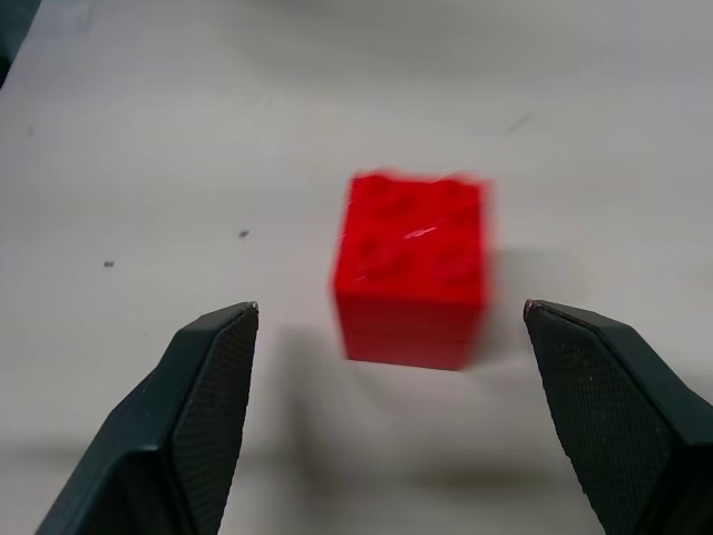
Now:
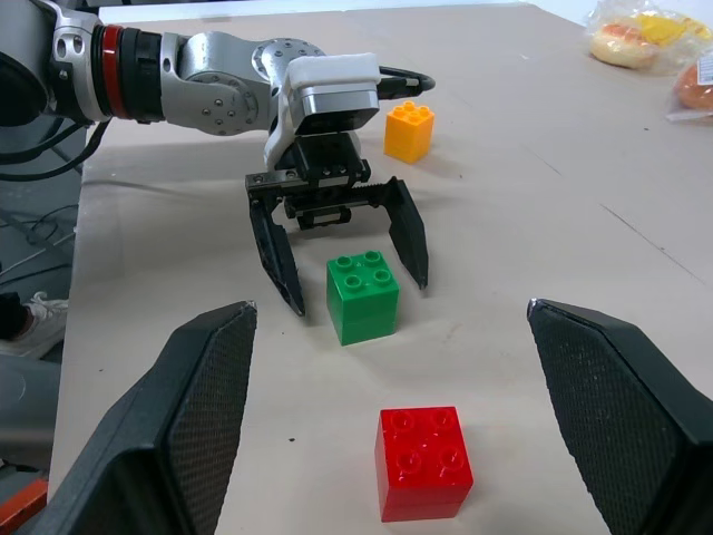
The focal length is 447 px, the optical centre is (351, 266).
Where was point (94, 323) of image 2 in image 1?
[33, 61]
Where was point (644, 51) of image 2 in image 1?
out of view
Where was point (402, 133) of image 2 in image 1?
out of view
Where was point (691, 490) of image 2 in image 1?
on the gripper
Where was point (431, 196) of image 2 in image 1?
out of view
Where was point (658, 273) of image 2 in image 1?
out of view
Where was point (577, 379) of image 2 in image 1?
on the gripper
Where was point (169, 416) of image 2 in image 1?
on the gripper
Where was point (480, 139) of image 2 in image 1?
out of view
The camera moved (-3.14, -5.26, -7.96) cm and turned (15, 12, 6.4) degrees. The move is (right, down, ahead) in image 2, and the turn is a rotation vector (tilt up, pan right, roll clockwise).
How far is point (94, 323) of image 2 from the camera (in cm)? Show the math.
Match in image 1: (33, 61)
Lens distortion: small
Corrected for the turn = (33, 61) rotated by (-15, -12, -6.4) degrees = (-118, 210)
Parallax in x = -118 - 94 = -212 px
Pixels from centre = -118 - 351 = -469 px
Depth = (focal length * move right - pixels from centre * move ahead) / parallax = (447 * (-3.14) - (-469) * (-7.96)) / (-212) = (-1403.58 - 3733.24) / (-212) = -5136.82 / (-212) = 24.2 cm
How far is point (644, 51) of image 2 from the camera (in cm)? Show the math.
Match in image 1: out of view, so can't triangulate
Depth by eye ≈ 58.6 cm
